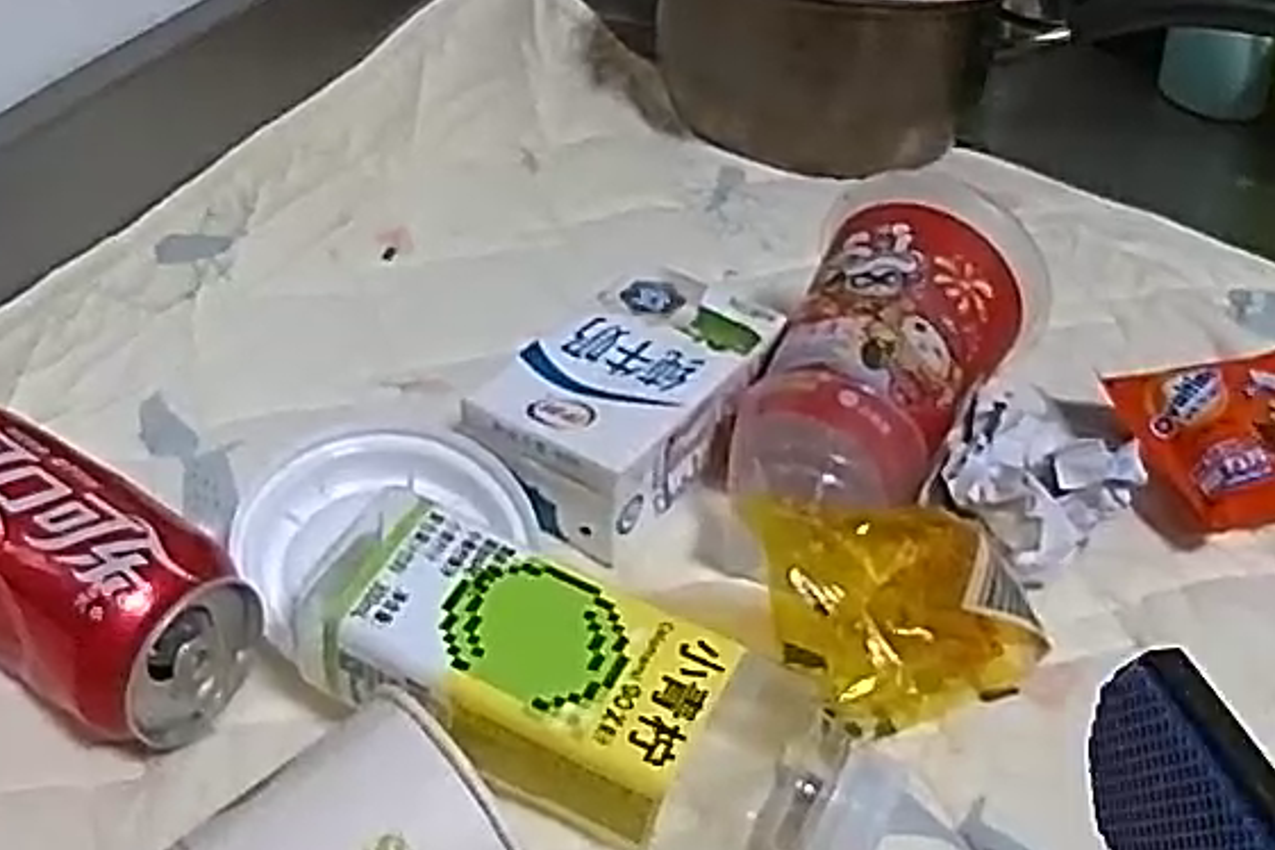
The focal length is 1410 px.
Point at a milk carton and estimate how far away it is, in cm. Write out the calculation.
Pixel: (605, 405)
Opposite edges: (562, 321), (701, 463)
Size in the image = sqrt((701 - 562)^2 + (463 - 321)^2) = 199 px
True size ≈ 6.8 cm
Distance from the camera = focal length * true size / size in the image = 1410 * 6.8 / 199 = 48.2 cm
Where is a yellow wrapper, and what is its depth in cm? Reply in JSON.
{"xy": [878, 610], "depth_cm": 35.5}
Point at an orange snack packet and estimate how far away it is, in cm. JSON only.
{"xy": [1253, 439], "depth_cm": 44.0}
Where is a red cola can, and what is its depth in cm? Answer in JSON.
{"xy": [62, 542], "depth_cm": 36.8}
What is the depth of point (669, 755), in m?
0.330
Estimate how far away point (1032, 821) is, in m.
0.352
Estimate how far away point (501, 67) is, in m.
0.729
